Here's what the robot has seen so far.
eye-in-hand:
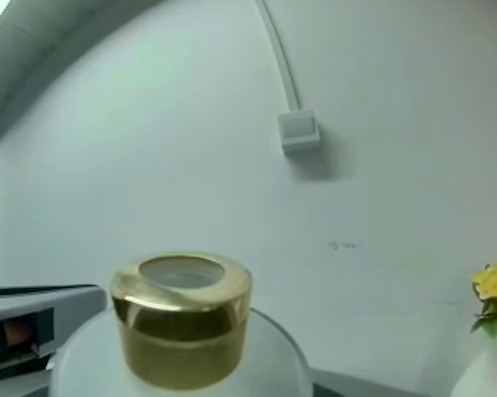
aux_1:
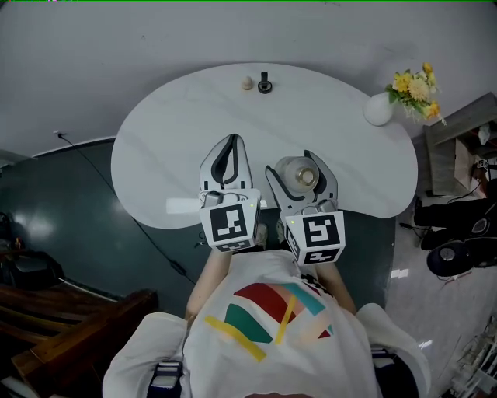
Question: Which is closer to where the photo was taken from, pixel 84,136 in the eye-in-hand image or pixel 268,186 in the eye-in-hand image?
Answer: pixel 268,186 in the eye-in-hand image

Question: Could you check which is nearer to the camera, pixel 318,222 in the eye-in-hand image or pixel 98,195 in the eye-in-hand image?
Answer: pixel 318,222 in the eye-in-hand image

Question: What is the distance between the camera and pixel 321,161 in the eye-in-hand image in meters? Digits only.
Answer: 0.544

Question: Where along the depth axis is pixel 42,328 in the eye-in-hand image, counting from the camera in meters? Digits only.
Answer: 0.070

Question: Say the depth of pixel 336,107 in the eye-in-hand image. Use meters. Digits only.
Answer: 0.562

